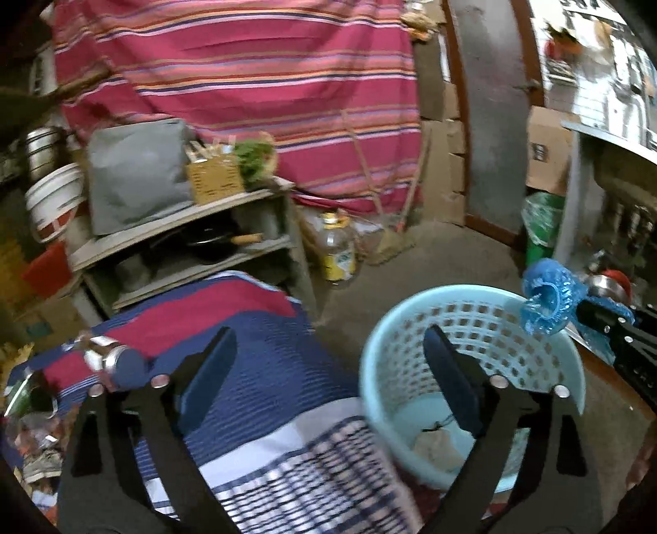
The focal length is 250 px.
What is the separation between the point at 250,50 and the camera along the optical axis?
773 mm

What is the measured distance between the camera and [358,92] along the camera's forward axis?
1.128 meters

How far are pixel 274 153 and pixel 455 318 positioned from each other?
0.885 m

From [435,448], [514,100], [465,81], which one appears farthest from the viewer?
[465,81]

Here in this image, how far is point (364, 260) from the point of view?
133.5 centimetres

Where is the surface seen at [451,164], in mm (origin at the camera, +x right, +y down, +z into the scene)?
(785, -622, 1409)

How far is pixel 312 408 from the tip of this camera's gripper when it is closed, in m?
0.115

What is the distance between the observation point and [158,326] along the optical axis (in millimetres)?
305

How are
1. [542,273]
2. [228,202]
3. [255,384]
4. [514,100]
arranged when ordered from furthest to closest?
[514,100]
[228,202]
[255,384]
[542,273]

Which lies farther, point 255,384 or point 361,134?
point 361,134

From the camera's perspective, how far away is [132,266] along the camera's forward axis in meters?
0.679

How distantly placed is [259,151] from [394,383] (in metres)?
0.861

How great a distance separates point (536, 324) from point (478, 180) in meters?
1.490

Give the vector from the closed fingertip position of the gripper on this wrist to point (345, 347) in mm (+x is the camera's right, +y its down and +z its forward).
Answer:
(61, 274, 754)

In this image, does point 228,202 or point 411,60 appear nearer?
point 228,202

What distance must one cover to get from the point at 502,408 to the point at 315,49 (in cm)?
136.3

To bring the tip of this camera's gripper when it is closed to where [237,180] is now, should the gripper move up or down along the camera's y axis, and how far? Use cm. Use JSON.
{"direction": "up", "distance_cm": 28.2}

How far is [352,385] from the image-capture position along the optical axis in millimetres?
241

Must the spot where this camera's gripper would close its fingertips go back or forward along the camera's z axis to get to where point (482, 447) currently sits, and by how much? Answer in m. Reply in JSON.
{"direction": "back", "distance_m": 0.089}

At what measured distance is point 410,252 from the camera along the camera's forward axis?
1347 mm

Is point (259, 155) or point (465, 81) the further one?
point (465, 81)

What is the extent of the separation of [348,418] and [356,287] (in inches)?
38.55

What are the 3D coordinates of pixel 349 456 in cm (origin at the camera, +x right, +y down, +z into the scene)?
(1.6, 14.6, 15.0)

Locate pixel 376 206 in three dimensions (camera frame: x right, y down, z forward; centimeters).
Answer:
(26.2, -30.4, 135.4)

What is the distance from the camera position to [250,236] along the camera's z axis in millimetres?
683

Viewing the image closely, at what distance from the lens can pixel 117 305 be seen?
63.9 cm

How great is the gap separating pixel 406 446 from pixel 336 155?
4.162 ft
